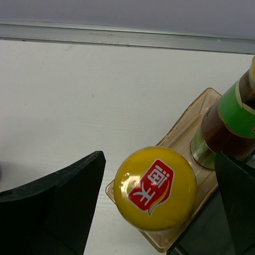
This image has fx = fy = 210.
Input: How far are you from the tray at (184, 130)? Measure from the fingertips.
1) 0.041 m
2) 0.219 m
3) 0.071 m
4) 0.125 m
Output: 4)
